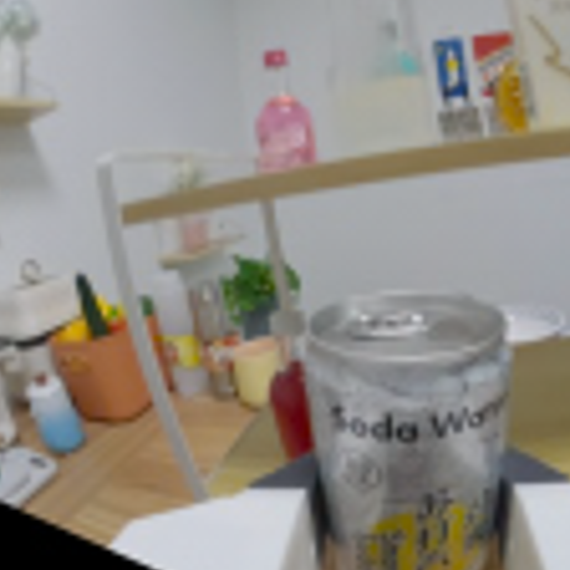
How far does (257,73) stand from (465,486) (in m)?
2.22

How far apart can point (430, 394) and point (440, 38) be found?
203.9cm

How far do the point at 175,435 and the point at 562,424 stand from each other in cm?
22.1

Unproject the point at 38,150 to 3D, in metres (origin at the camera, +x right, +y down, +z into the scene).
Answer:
(-0.645, -0.302, 0.952)

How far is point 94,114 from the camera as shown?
3.746 ft

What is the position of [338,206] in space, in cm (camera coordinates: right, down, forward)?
(24.2, -36.5, 203.8)

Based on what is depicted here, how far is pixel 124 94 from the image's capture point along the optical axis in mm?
1269

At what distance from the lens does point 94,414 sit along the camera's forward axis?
0.71 m

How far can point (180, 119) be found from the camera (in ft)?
5.20

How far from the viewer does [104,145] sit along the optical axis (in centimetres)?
119.6

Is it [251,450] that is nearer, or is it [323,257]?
[251,450]

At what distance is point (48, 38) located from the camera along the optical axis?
921 mm

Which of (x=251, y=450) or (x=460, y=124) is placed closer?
(x=251, y=450)

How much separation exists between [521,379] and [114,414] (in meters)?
0.64

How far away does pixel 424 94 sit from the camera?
0.18m

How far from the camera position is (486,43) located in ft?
5.20

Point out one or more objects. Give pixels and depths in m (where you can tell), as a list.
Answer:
- small pink bottle (282, 119): 0.295 m
- orange pot (104, 374): 0.671 m
- small green plant (246, 287)

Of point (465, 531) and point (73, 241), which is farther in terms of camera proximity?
point (73, 241)
